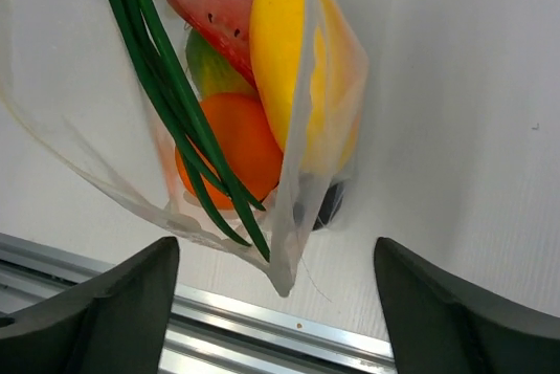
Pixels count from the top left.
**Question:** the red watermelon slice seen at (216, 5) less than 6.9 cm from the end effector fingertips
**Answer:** nope

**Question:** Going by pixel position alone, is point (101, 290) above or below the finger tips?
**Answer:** below

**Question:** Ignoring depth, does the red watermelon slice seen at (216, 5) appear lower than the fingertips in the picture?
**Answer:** nope

